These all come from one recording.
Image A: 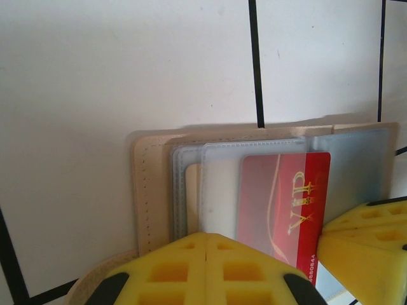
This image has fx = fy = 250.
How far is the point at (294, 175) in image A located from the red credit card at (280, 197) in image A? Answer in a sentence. Measured point to point, the point at (294, 175) in image A and the red credit card at (280, 197) in image A are 0.5 inches apart.
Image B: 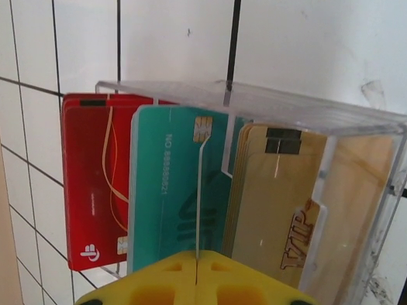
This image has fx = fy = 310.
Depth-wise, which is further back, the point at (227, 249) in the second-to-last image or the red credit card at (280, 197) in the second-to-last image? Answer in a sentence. Between the point at (227, 249) in the second-to-last image and the red credit card at (280, 197) in the second-to-last image, the one lying at greater depth is the red credit card at (280, 197) in the second-to-last image.
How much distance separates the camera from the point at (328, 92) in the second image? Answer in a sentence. The depth of the point at (328, 92) in the second image is 5.2 inches.
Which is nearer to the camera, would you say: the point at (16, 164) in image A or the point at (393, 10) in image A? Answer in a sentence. In the comparison between the point at (16, 164) in image A and the point at (393, 10) in image A, the closer to the camera is the point at (16, 164) in image A.
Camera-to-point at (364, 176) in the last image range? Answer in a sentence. The photo places the point at (364, 176) in the last image at a depth of 4.7 inches.
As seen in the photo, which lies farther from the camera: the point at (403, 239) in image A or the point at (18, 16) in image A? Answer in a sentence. Seen from the camera, of the point at (403, 239) in image A and the point at (18, 16) in image A the further one is the point at (403, 239) in image A.
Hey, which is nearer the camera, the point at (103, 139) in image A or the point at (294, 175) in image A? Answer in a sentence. Of the point at (294, 175) in image A and the point at (103, 139) in image A, the one nearer the lens is the point at (103, 139) in image A.
